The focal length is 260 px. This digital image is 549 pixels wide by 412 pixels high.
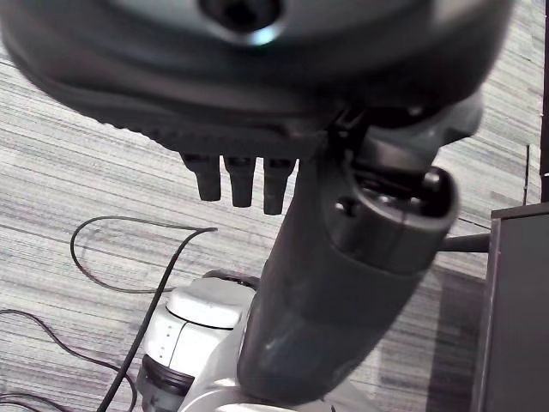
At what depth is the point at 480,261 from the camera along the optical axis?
0.78m

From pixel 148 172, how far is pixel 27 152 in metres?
0.26

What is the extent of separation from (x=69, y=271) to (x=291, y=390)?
0.64m

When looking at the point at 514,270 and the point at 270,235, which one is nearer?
the point at 514,270

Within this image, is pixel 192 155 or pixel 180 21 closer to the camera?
pixel 180 21

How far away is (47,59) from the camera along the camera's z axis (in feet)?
0.15

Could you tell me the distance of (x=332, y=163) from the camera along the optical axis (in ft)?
0.20

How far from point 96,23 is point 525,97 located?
129.4 cm

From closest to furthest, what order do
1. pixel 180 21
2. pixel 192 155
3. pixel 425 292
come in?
pixel 180 21 < pixel 192 155 < pixel 425 292

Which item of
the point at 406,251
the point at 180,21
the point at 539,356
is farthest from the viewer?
the point at 539,356

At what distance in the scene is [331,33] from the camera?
40 mm

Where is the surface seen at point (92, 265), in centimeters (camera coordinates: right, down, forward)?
(-41.1, 10.8, 56.6)

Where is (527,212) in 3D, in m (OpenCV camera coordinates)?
(0.420, -0.008, 0.428)

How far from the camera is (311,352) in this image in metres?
0.10

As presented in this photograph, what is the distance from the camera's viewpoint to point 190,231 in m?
0.62

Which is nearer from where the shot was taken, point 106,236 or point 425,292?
point 106,236

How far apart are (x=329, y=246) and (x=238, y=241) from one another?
583 millimetres

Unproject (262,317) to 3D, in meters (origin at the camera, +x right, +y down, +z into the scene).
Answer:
(-0.006, 0.041, 0.106)

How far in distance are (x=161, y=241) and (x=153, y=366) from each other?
399 millimetres

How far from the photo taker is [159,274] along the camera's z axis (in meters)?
0.59

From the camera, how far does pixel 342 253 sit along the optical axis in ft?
0.22

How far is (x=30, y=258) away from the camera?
54.1 centimetres

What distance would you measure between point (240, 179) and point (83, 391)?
0.68 meters
